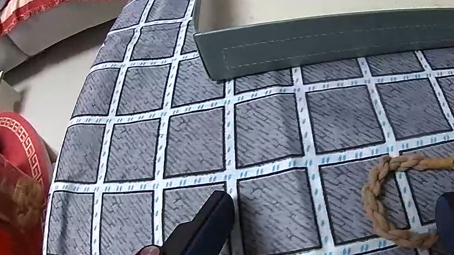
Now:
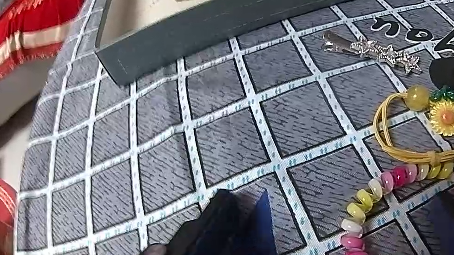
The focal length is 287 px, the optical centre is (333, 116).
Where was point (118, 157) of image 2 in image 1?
[206, 176]
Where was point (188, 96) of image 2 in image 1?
[312, 122]
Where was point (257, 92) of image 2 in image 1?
[397, 138]
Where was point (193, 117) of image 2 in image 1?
[318, 151]
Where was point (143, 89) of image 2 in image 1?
[245, 93]
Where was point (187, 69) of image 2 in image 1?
[306, 84]
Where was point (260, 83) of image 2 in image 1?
[400, 128]
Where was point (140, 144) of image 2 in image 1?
[240, 167]
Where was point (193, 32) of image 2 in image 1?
[323, 42]
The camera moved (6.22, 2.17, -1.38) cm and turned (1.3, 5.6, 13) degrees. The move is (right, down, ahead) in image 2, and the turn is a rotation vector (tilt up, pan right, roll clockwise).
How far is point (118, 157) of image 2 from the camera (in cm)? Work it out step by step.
Same point in image 1: (206, 176)
Lens distortion: too large to triangulate
Depth ≈ 13.2 cm
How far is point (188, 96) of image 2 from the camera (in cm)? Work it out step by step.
Same point in image 1: (312, 122)
Lens distortion: too large to triangulate
Depth ≈ 15.4 cm
